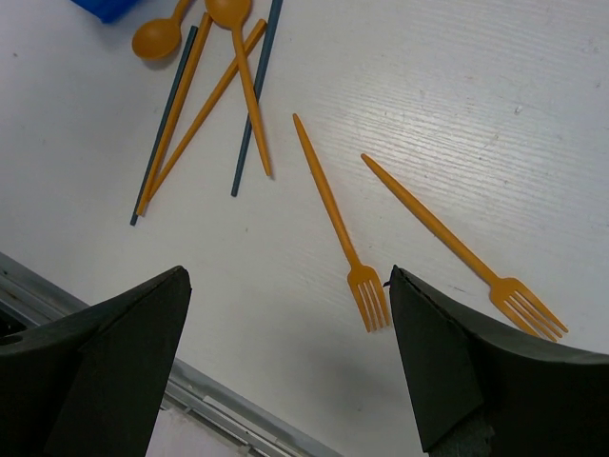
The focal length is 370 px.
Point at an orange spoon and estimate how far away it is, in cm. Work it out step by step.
Position in the image: (157, 38)
Opposite edges: (157, 19), (176, 47)
Apparent size = sqrt((176 - 157)^2 + (47 - 19)^2) = 34 px
Real size ≈ 3.0 cm
Distance = focal length * real size / apparent size = 370 * 3.0 / 34 = 32.6 cm
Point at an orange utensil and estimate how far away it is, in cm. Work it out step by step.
Position in the image: (510, 295)
Opposite edges: (362, 155), (556, 339)
Apparent size = sqrt((556 - 362)^2 + (339 - 155)^2) = 267 px
Real size ≈ 18.2 cm
Distance = focal length * real size / apparent size = 370 * 18.2 / 267 = 25.2 cm
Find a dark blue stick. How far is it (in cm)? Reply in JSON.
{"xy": [240, 162], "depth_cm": 31.2}
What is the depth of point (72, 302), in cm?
37.8
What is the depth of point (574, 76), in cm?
24.0
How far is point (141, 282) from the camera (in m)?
0.349
